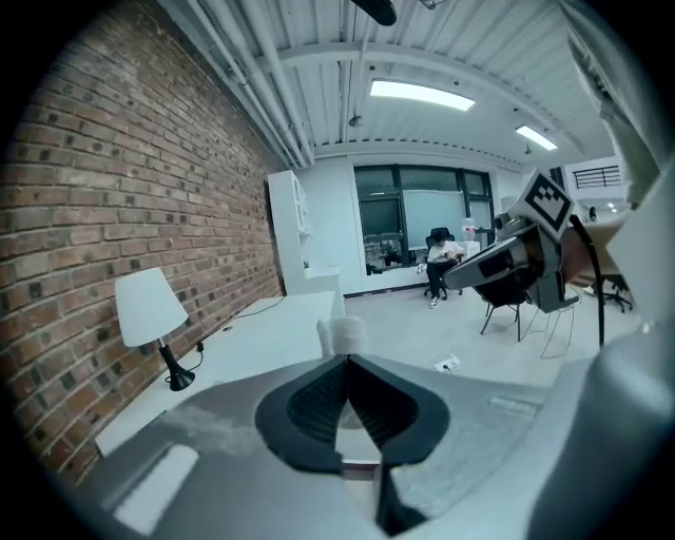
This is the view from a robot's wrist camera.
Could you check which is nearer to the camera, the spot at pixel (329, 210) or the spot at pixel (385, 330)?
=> the spot at pixel (385, 330)
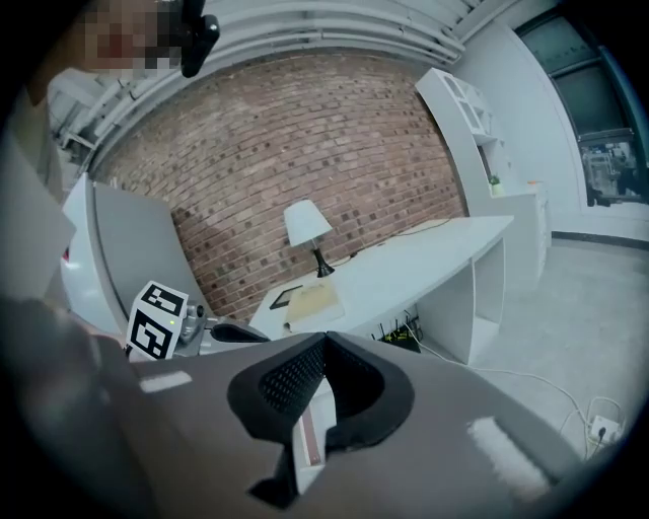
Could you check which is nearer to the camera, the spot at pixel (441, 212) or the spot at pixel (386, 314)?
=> the spot at pixel (386, 314)
